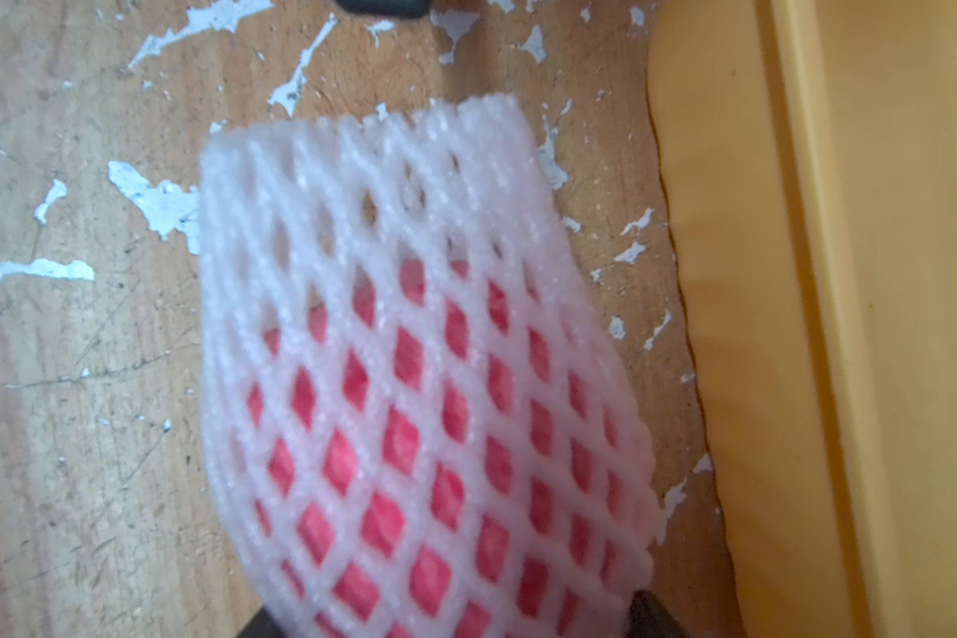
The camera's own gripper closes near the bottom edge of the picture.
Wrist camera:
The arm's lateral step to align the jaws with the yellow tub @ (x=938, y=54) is 6.6 inches right.
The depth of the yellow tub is 7.3 inches.
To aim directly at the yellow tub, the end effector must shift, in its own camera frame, up.
